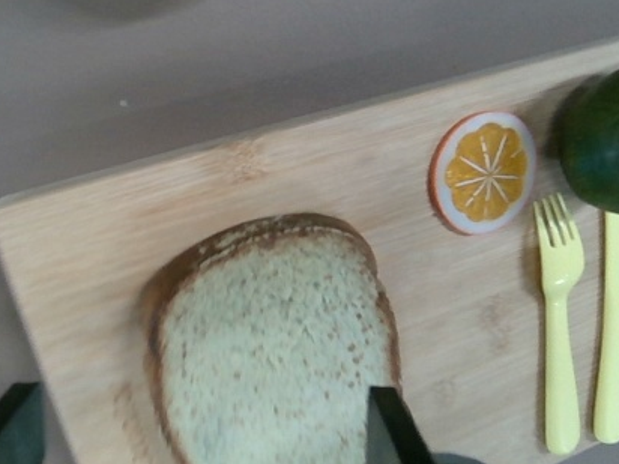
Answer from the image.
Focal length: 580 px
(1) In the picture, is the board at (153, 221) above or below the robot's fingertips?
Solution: above
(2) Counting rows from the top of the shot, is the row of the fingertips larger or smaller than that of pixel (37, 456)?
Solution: smaller
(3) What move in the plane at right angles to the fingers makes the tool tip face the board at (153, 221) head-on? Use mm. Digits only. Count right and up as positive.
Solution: -26, 39
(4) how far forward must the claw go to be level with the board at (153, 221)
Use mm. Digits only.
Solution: 75
